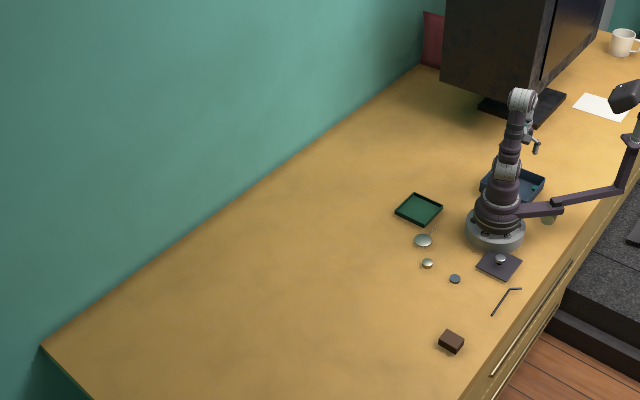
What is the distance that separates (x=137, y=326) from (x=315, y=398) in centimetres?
53.1

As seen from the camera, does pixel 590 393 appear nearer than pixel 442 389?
No

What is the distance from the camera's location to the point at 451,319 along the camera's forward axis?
152.5cm

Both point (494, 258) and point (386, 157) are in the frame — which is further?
point (386, 157)

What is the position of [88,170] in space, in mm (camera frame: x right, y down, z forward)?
(-574, -73, 1446)

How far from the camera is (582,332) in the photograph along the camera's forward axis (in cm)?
235.0

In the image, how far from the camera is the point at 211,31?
5.154 feet

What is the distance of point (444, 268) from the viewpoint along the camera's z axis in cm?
165.6

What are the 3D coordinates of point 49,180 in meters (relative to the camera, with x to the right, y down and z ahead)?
(-0.637, -0.046, 1.374)

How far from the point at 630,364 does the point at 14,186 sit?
7.320 ft

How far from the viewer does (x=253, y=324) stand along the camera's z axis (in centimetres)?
154.9

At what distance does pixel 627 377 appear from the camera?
2.318 metres

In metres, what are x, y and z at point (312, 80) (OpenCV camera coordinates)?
(-0.026, -0.410, 2.001)

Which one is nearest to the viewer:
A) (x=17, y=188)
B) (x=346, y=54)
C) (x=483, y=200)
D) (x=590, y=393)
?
(x=17, y=188)

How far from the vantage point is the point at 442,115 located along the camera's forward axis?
7.310 feet

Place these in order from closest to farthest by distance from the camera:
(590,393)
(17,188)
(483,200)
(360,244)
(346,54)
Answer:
(17,188), (483,200), (360,244), (346,54), (590,393)

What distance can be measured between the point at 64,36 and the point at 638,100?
4.454ft

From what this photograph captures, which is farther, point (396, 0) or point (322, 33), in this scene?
point (396, 0)

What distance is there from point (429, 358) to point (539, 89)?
1028 millimetres

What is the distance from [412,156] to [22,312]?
1.296 meters

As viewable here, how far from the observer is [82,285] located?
1.579 meters

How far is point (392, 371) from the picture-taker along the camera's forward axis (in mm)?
1421

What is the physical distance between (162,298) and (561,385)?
161.7 centimetres
